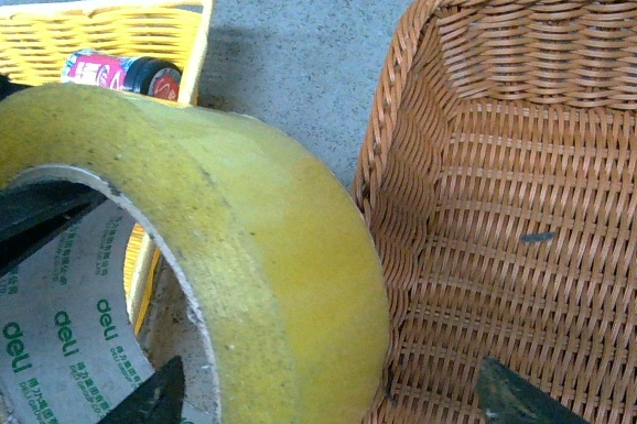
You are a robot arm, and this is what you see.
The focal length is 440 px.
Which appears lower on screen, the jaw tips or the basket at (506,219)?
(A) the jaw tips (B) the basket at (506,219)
(A)
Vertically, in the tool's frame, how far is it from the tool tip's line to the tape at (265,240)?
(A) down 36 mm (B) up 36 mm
(B)
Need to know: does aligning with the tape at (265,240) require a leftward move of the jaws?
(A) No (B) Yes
(B)
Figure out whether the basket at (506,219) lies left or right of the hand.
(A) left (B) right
(B)
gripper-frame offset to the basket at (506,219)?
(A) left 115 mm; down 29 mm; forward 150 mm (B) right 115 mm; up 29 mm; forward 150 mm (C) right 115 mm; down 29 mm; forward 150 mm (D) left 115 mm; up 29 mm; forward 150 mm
(C)
